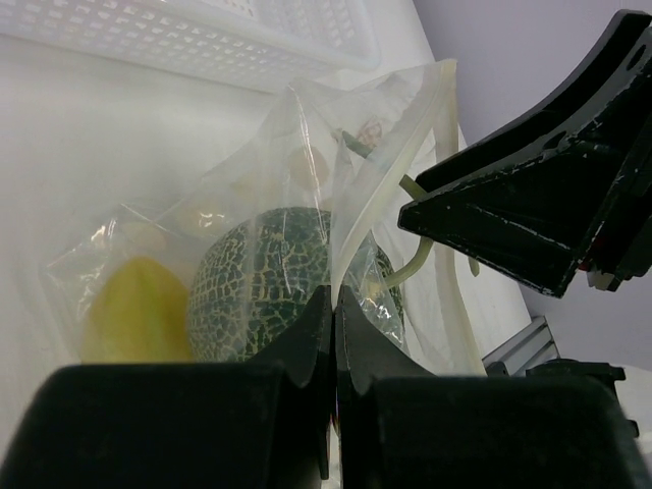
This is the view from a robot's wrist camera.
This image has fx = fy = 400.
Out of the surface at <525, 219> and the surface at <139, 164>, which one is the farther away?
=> Of the surface at <525, 219> and the surface at <139, 164>, the one farther from the camera is the surface at <139, 164>.
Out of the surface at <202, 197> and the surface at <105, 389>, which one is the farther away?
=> Of the surface at <202, 197> and the surface at <105, 389>, the one farther from the camera is the surface at <202, 197>.
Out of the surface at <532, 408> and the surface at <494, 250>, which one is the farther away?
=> Of the surface at <532, 408> and the surface at <494, 250>, the one farther from the camera is the surface at <494, 250>.
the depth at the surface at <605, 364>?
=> The distance between the camera and the surface at <605, 364> comes out to 36.4 centimeters.
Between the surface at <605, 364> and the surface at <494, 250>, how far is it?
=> The real-world distance between the surface at <494, 250> and the surface at <605, 364> is approximately 27.6 centimeters.
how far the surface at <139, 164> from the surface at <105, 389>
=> The distance of the surface at <139, 164> from the surface at <105, 389> is about 28.3 centimeters.
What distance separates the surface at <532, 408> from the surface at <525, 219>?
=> The distance separating the surface at <532, 408> and the surface at <525, 219> is roughly 15.5 centimeters.
